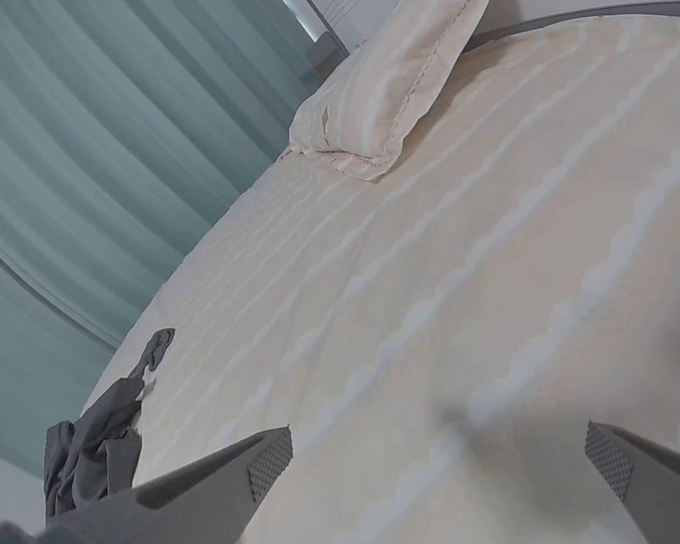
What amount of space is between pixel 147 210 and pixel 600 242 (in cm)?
165.0

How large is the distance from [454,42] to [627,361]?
1.502ft

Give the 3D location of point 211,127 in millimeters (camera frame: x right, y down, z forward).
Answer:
(-602, -633, 1349)

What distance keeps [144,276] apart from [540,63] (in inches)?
68.09

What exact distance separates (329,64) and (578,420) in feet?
4.787

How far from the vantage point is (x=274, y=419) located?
23.5 cm

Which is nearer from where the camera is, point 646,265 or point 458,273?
point 646,265

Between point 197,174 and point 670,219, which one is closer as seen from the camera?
point 670,219

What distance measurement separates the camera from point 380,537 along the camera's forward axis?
12.4 cm

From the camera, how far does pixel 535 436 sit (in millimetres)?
104

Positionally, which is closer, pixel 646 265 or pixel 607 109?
pixel 646 265

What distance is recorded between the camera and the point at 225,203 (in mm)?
1489

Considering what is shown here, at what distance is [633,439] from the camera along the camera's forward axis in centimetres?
5.0

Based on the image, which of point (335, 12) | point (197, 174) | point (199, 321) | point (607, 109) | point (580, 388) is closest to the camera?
point (580, 388)

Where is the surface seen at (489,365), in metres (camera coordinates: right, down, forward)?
(0.072, 0.048, 0.139)

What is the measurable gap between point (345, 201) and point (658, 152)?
0.332 m

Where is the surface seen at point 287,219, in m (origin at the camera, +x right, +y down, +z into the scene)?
(-0.086, -0.083, 0.513)

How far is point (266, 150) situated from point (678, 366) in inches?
63.32

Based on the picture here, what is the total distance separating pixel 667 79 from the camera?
0.152 metres

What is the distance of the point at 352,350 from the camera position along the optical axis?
21.8 centimetres

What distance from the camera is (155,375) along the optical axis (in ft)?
1.853

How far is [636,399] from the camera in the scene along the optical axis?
0.080 meters

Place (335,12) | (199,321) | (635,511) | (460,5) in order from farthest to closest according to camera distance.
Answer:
(335,12) > (199,321) > (460,5) > (635,511)
